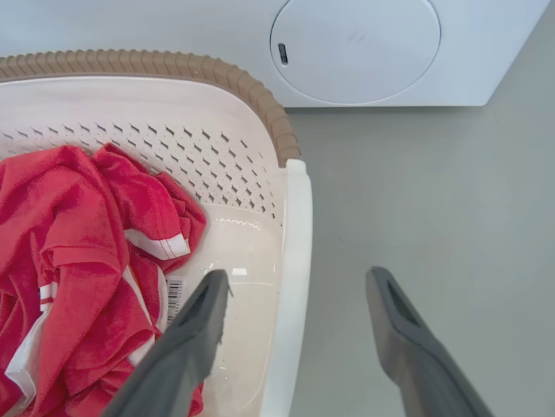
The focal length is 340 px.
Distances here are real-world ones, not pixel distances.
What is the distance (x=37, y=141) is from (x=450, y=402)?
0.934ft

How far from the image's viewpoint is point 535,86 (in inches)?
11.53

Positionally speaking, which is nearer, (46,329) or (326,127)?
(46,329)

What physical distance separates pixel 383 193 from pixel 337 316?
0.362 feet

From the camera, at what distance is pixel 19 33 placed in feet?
0.860

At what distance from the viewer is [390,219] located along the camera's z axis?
0.278m

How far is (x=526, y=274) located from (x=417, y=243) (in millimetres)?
81

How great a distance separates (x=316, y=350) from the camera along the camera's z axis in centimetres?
24.6

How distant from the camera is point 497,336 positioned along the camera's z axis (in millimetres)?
229

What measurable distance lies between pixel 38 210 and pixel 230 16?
181mm

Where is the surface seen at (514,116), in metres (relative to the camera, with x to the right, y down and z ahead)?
(0.202, -0.079, 0.288)

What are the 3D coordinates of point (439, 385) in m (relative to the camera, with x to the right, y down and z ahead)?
(0.033, 0.036, 0.064)

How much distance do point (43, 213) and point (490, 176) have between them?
332mm

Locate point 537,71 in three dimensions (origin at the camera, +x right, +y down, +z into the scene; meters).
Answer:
(0.227, -0.120, 0.297)

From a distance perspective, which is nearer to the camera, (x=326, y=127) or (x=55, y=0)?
(x=55, y=0)

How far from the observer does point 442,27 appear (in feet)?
0.775

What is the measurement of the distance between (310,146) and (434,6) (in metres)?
0.134

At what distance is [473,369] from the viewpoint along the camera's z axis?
22.5 cm

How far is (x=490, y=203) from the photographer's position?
266 millimetres

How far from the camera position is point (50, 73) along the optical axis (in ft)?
0.664
